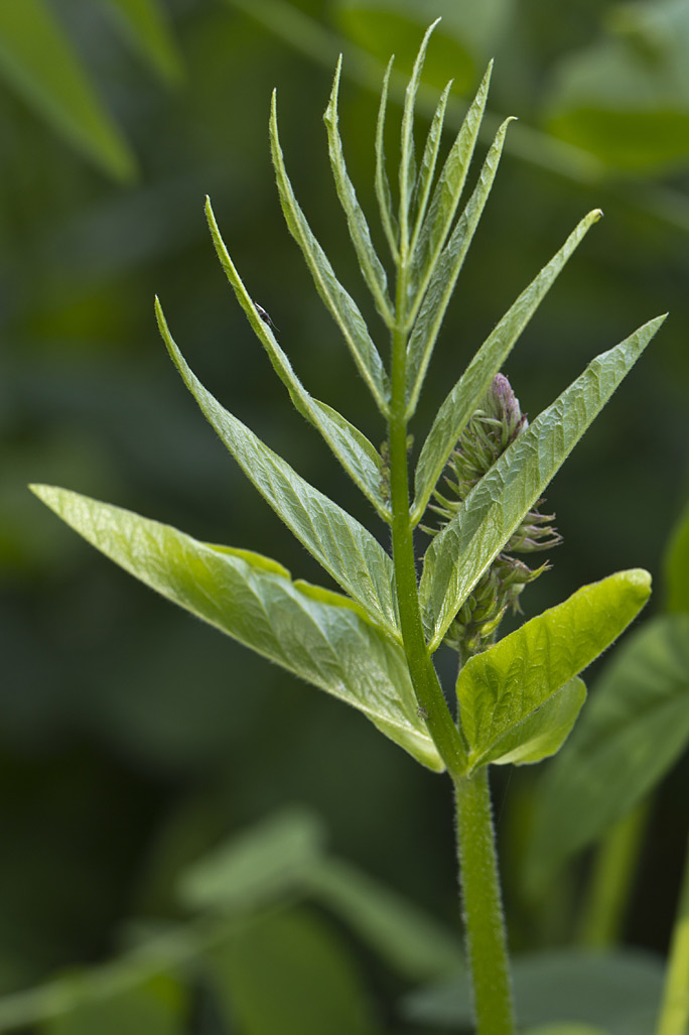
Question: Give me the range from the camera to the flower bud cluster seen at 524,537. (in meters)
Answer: 0.18 meters

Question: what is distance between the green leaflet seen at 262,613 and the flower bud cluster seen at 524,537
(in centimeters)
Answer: 3 centimeters

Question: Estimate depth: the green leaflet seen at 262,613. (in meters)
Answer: 0.19 meters

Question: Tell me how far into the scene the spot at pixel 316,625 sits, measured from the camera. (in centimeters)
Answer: 19 centimeters

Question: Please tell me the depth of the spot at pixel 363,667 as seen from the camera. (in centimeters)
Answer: 19 centimeters

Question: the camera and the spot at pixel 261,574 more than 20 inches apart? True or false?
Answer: False

